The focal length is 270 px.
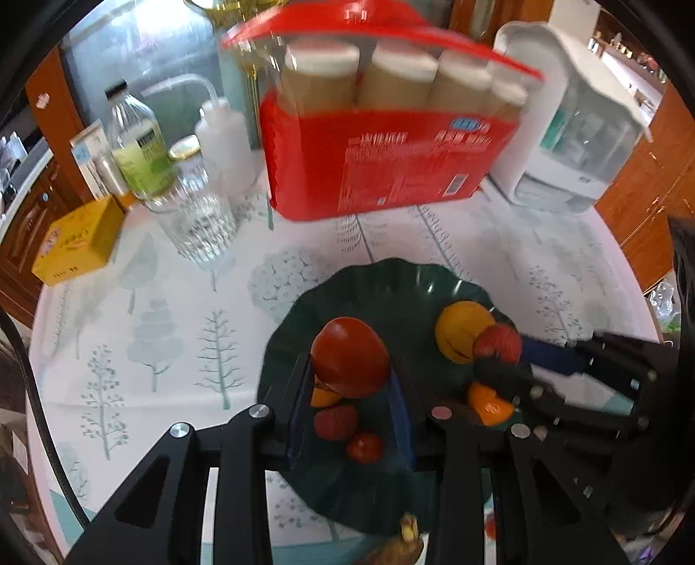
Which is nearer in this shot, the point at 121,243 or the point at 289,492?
the point at 289,492

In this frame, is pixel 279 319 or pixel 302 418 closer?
pixel 302 418

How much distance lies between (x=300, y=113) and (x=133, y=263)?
27.1 cm

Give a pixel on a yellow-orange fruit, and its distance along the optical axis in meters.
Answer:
[458,333], 0.195 meters

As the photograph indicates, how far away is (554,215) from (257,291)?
493mm

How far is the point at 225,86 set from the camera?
0.932ft

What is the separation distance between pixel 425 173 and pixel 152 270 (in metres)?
0.33

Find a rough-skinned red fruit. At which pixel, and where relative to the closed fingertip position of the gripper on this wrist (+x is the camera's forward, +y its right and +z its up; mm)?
[498, 343], offset (6, 89, 6)

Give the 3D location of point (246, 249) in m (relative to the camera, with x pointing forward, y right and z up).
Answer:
(0.276, -0.109, 0.050)

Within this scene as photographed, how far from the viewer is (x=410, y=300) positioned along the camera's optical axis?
0.805ft

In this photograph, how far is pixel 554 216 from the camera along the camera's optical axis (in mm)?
355

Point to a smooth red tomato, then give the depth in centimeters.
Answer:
(350,363), 10.5 centimeters

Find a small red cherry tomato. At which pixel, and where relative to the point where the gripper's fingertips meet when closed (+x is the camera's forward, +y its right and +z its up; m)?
[365,448], offset (0.039, 0.014, -0.076)

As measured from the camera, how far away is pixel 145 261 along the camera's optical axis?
0.852 ft

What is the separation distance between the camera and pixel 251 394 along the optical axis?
0.679 ft

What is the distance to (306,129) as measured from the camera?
174 mm

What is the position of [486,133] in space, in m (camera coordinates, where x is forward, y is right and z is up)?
(0.213, 0.146, 0.168)

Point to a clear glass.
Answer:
[198,219]

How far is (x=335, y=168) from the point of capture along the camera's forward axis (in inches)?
8.80

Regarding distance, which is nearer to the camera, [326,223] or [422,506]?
[422,506]

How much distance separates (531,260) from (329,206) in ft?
0.91

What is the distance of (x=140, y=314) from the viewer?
229 millimetres

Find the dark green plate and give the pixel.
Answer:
(382, 287)
